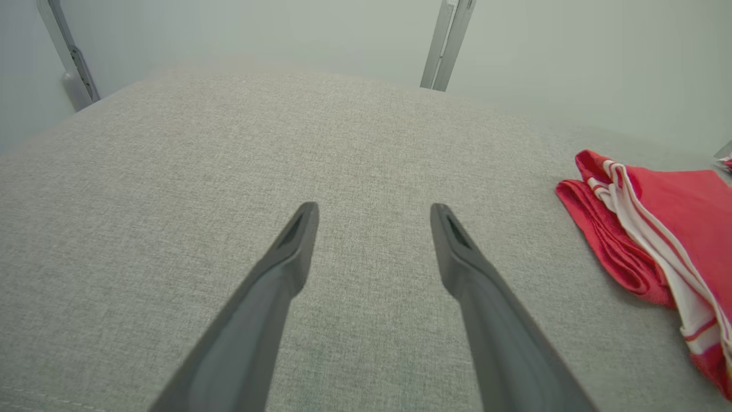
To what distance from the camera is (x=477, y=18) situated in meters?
0.670

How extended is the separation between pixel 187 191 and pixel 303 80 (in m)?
0.253

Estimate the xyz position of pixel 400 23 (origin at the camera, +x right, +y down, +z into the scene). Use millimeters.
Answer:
(86, -434, 692)

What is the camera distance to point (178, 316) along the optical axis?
0.154 metres

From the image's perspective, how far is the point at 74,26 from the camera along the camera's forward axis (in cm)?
71.7

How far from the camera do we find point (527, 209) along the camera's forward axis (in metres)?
0.243

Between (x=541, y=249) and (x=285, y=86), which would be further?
(x=285, y=86)

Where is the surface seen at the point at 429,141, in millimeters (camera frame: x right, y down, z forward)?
(69, -60, 303)

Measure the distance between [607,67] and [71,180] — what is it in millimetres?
1062

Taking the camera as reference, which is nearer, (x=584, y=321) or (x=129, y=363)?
(x=129, y=363)

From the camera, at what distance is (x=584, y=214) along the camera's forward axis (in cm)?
24.1

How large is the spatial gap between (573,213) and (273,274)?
0.884 ft

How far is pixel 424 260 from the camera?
0.641ft

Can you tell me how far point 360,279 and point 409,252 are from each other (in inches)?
1.62

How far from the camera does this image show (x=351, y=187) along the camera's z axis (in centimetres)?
23.4

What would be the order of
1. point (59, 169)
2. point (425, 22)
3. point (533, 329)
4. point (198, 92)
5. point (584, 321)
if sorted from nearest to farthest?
point (533, 329) < point (584, 321) < point (59, 169) < point (198, 92) < point (425, 22)

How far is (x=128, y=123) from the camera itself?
265mm

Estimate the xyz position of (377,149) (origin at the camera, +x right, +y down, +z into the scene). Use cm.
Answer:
(1.2, -4.8, 27.9)

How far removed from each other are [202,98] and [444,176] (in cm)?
28.2

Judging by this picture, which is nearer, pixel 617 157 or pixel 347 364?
pixel 347 364

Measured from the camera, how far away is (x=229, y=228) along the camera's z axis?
19.1 centimetres

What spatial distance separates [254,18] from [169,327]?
0.787 m

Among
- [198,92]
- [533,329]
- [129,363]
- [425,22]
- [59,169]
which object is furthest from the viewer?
[425,22]
